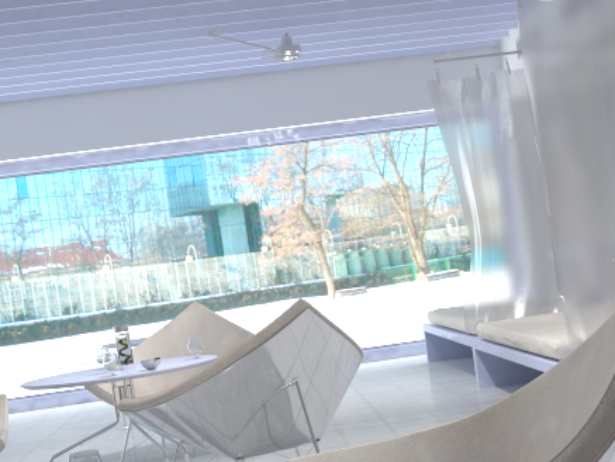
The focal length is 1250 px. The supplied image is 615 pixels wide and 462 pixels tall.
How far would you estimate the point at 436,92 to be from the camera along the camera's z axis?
748 cm

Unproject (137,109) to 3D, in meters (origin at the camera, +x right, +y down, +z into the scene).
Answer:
(-1.35, -0.96, 10.19)

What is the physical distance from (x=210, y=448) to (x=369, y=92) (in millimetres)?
6138

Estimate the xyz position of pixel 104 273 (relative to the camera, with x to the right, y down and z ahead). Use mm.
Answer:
(-1891, 410, 11891)

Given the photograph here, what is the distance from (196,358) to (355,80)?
5.26 meters

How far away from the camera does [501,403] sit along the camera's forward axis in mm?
2555

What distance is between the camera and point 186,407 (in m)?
4.37

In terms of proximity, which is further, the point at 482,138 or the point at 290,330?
the point at 482,138

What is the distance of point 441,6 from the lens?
852cm

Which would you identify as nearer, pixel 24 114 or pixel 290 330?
pixel 290 330

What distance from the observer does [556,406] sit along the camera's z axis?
237 centimetres

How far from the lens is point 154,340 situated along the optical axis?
6.57 meters

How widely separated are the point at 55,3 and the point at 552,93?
304cm

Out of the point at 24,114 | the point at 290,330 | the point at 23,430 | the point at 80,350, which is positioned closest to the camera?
the point at 290,330

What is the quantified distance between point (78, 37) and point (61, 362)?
4597 millimetres

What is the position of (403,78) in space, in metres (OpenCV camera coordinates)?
(0.79, -1.25, 10.29)

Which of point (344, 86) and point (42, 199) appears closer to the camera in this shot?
point (344, 86)

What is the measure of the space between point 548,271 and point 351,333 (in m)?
4.68

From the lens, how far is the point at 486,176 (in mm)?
7482

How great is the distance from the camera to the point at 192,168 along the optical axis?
1196 cm

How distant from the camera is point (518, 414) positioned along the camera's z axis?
2493 mm

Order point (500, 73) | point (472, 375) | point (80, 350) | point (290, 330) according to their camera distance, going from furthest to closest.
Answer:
point (80, 350), point (472, 375), point (500, 73), point (290, 330)

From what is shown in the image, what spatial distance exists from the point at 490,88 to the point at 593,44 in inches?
86.3
